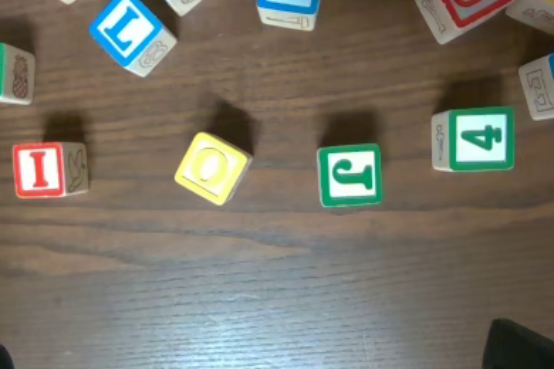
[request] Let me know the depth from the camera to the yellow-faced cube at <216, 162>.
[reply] 239mm
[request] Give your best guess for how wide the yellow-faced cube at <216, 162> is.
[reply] 30mm
